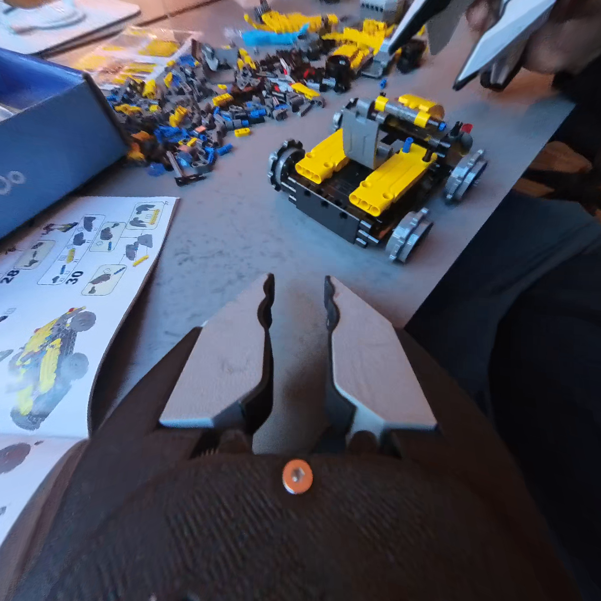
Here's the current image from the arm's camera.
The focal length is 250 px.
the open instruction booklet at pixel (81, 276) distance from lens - 0.176 m.
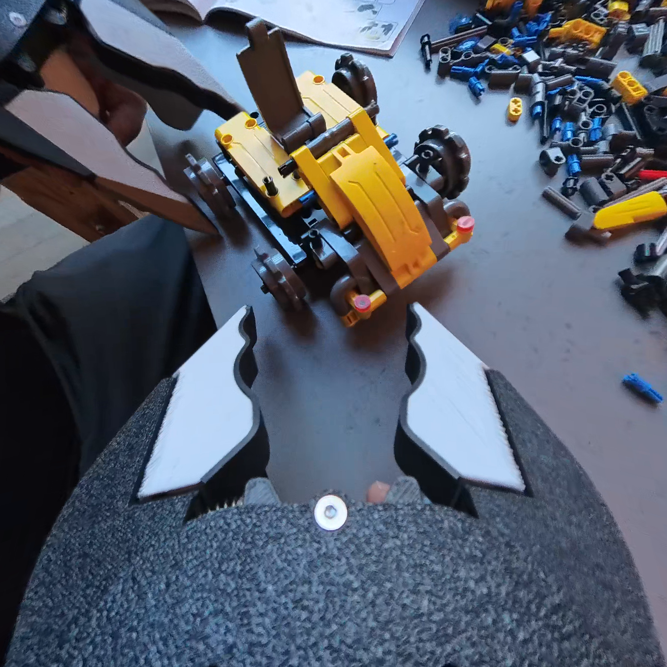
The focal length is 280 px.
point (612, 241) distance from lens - 0.157 m.
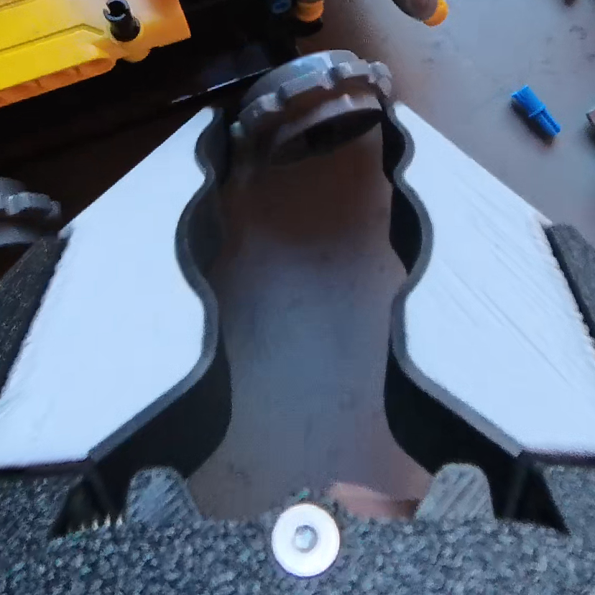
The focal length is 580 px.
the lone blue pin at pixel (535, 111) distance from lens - 0.146 m.
